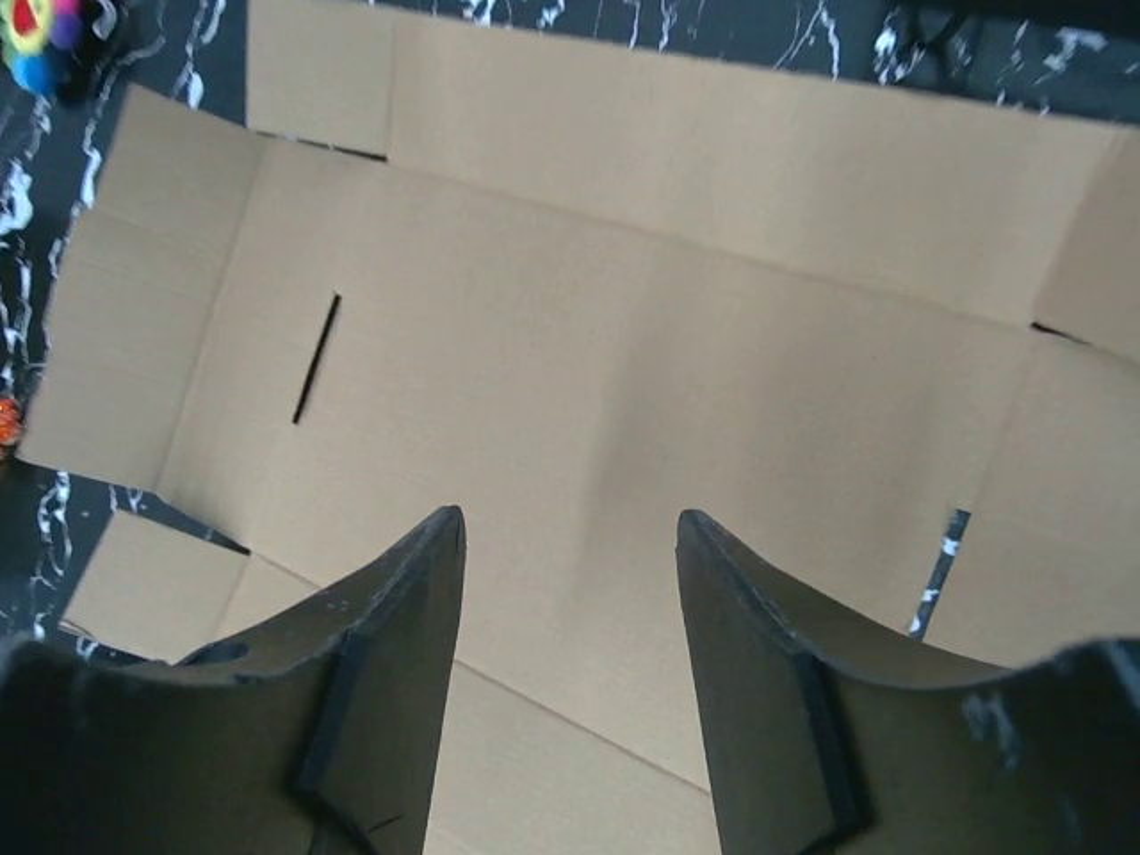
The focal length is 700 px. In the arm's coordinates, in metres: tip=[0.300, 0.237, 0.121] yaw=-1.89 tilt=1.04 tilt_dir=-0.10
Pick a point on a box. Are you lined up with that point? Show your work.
Box: at (627, 289)
Spot straight below the gripper: (676, 526)
Offset right in the picture ≈ -0.015 m
Offset up in the picture ≈ 0.088 m
Picture right, in the arm's axes = (cos(yaw), sin(yaw)) = (cos(-1.89), sin(-1.89)) = (-0.314, -0.949)
Picture up, in the arm's axes = (-sin(yaw), cos(yaw)) = (0.949, -0.314)
Move = offset right · picture right + offset up · picture up = -0.015 · (-0.314, -0.949) + 0.088 · (0.949, -0.314) = (0.088, -0.013) m
Target = tip + move = (0.300, 0.237) + (0.088, -0.013) = (0.388, 0.224) m
Length of the move = √(0.088² + (-0.013)²) = 0.089 m
Lined up (within 0.02 m)? 0.089 ≥ 0.02, so no
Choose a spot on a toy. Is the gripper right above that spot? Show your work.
Toy: at (41, 31)
Spot straight below the gripper: (676, 526)
Offset right in the picture ≈ -0.315 m
Offset up in the picture ≈ 0.253 m
Picture right, in the arm's axes = (cos(yaw), sin(yaw)) = (cos(-1.89), sin(-1.89)) = (-0.314, -0.949)
Picture up, in the arm's axes = (-sin(yaw), cos(yaw)) = (0.949, -0.314)
Move = offset right · picture right + offset up · picture up = -0.315 · (-0.314, -0.949) + 0.253 · (0.949, -0.314) = (0.339, 0.219) m
Target = tip + move = (0.300, 0.237) + (0.339, 0.219) = (0.639, 0.456) m
Length of the move = √(0.339² + 0.219²) = 0.404 m
Lined up (within 0.02 m)? 0.404 ≥ 0.02, so no
